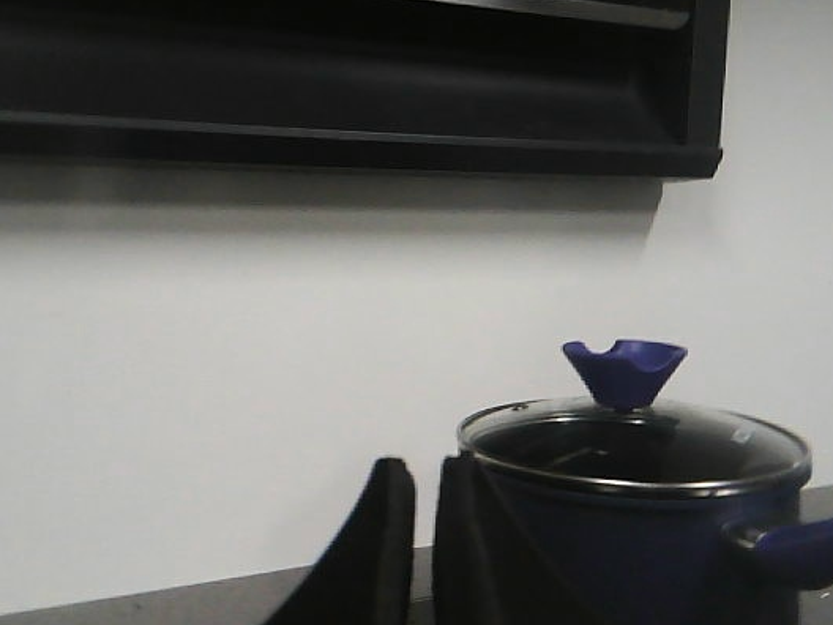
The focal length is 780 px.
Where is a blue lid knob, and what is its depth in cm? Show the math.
Pixel: (625, 377)
Edge pixels: (624, 340), (624, 409)
Size in pixels = 409 - 340 = 69 px
Real size ≈ 3.5 cm
Distance from the camera = focal length * real size / size in pixels = 780 * 3.5 / 69 = 39.6 cm
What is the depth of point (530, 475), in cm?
34.2
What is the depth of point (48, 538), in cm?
54.3
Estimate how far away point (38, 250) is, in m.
0.534
